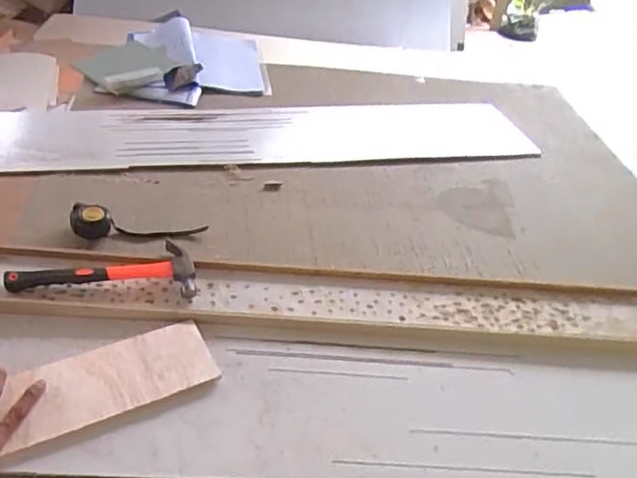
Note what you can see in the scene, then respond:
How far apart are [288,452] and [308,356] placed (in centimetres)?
13.8

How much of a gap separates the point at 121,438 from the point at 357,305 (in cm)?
38.0

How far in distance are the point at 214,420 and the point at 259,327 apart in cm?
15.3

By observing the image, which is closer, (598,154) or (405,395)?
(405,395)

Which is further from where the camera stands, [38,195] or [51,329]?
[38,195]

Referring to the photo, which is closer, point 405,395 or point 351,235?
point 405,395

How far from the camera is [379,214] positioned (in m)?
1.069

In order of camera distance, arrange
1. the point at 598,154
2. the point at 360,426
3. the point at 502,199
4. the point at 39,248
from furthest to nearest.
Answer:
the point at 598,154 → the point at 502,199 → the point at 39,248 → the point at 360,426

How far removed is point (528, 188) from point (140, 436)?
2.955 ft

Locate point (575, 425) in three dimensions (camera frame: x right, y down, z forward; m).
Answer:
(0.313, 0.231, 0.803)

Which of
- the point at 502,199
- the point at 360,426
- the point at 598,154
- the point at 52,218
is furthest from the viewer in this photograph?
the point at 598,154

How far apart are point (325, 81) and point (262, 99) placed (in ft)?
0.721

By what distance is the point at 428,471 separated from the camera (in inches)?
28.32

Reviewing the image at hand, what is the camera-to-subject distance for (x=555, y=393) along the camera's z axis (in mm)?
835

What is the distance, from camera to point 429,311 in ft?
2.938

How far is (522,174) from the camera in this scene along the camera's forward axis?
4.151 feet

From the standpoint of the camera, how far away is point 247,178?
108.8 cm

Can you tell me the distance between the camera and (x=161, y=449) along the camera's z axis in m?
0.654

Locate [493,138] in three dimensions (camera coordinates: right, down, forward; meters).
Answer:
(0.366, -0.219, 1.316)

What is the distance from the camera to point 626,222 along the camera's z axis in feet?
4.011

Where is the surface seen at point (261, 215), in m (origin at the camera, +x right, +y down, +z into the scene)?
(-0.103, -0.043, 1.027)

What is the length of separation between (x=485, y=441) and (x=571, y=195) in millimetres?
672

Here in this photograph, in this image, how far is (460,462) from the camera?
0.736 meters
